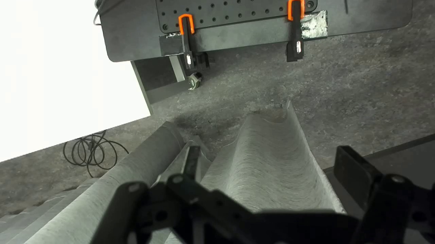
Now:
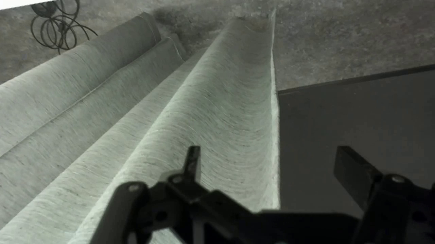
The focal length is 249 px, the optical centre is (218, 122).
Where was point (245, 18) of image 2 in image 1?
[261, 111]
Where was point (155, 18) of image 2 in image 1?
[176, 124]
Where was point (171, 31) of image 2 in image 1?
[192, 133]
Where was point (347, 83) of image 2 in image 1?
[378, 155]
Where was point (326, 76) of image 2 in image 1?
hidden
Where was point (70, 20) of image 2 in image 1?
[99, 138]
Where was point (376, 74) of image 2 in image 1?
[407, 142]
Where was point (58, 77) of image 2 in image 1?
[96, 206]
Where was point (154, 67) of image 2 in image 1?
hidden
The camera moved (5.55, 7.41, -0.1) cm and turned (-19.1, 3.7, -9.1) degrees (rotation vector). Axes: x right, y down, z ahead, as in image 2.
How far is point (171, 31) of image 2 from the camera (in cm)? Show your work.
Same point in image 1: (192, 133)
Lens distortion: small
Without the rotation = (192, 133) rotated by (19.1, -3.7, 9.1) degrees = (179, 42)
Parallax in y = 42 - 31 = 11 px
Pixels from centre = 42 - 122 = -80 px
Depth = (focal length * move down - pixels from centre * move ahead) / parallax = (249 * 7.41 - (-80) * (-0.1)) / 11 = (1845.09 - 8) / 11 = 1837.09 / 11 = 167.0 cm
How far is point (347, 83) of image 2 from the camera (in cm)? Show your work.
Same point in image 1: (378, 155)
Lens distortion: small
Without the rotation = (378, 155) rotated by (19.1, -3.7, 9.1) degrees = (355, 95)
Parallax in y = 95 - 83 = 12 px
Pixels from centre = 95 - 122 = -27 px
Depth = (focal length * move down - pixels from centre * move ahead) / parallax = (249 * 7.41 - (-27) * (-0.1)) / 12 = (1845.09 - 2.7) / 12 = 1842.39 / 12 = 153.5 cm
